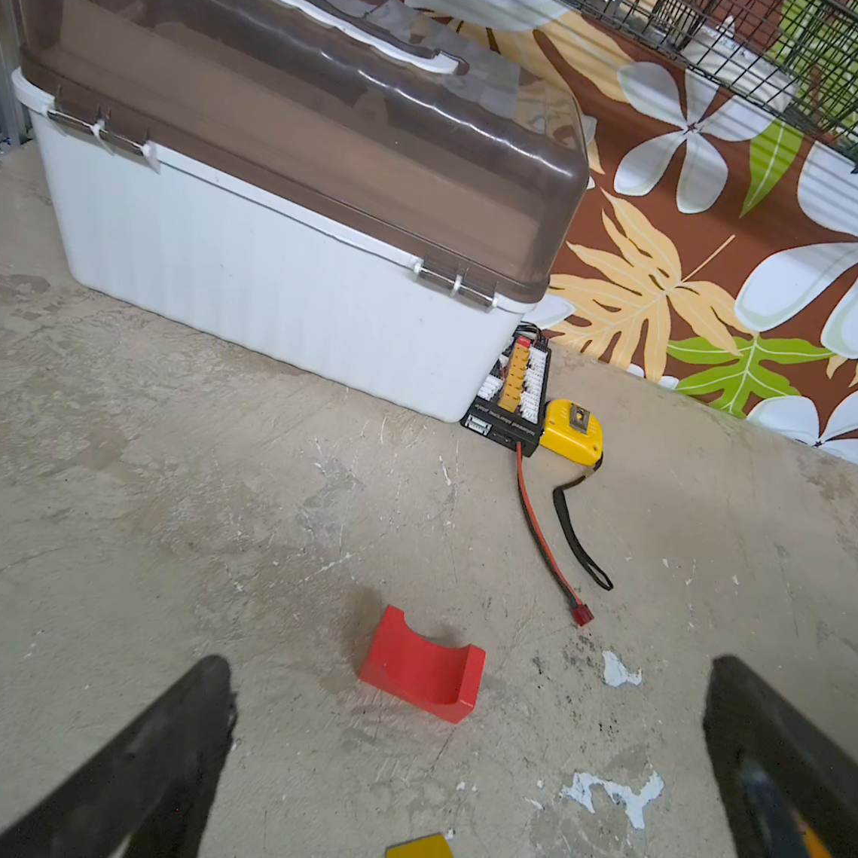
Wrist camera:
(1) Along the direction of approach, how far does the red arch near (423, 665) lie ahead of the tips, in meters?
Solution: 0.130
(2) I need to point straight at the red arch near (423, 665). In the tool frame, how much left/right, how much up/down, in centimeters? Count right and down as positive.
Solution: [-2.3, 16.3]
